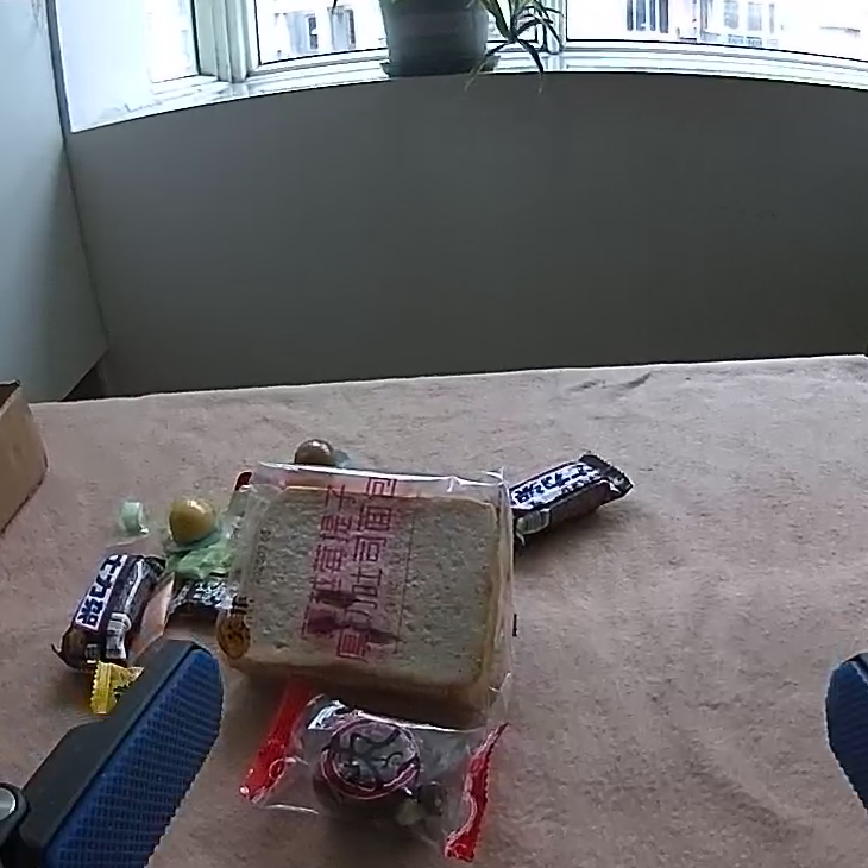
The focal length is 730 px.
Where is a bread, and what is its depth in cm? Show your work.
Pixel: (366, 580)
Edge pixels: (357, 687), (379, 475)
Apparent size = √((379 − 357)² + (687 − 475)²) = 213 px
True size ≈ 8.4 cm
Depth = focal length × true size ÷ apparent size = 730 × 8.4 ÷ 213 = 28.8 cm
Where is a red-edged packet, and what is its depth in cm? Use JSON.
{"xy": [333, 758], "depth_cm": 22.2}
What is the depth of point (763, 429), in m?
0.442
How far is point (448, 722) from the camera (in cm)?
25.8
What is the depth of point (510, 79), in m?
0.792
